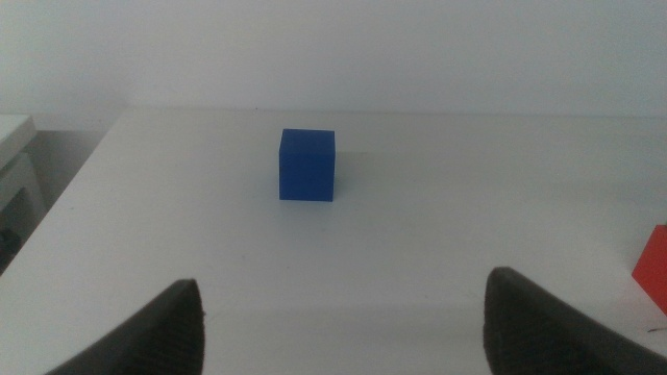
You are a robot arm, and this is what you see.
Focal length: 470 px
Question: Exchanging the blue cube near [306, 145] with the red cube near [649, 274], does the blue cube near [306, 145] travel toward the image's left or right side?
Answer: right

Question: Suppose this photo were printed on window glass so it reads correctly from indoors. Seen from outdoors, is the blue cube near [306, 145] to the left or right of the red cube near [649, 274]?
Answer: right

Question: If y grows downward from the top of the photo, does the red cube near [649, 274] have a bigger y than the blue cube near [306, 145]?
Answer: yes

